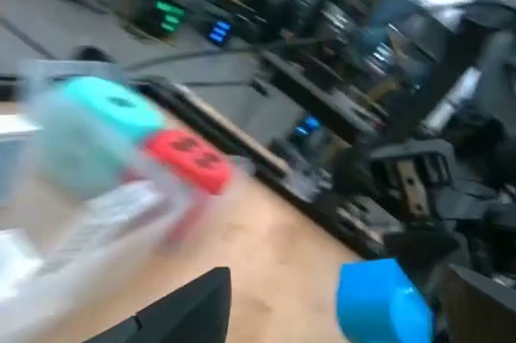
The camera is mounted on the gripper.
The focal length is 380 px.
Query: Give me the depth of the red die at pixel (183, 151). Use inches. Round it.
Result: 13 in.
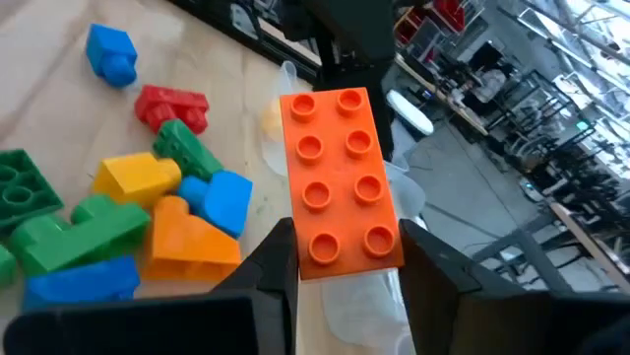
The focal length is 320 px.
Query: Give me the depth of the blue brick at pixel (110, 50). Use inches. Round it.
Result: 12 in.
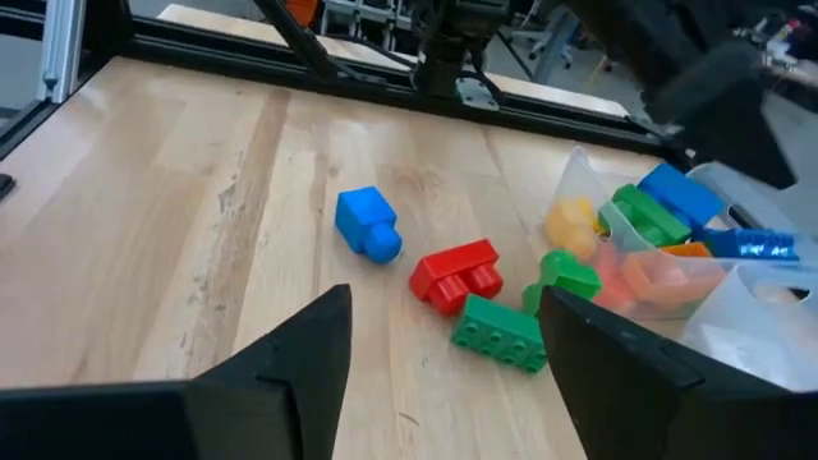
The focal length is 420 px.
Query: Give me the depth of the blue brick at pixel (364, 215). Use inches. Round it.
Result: 12 in.
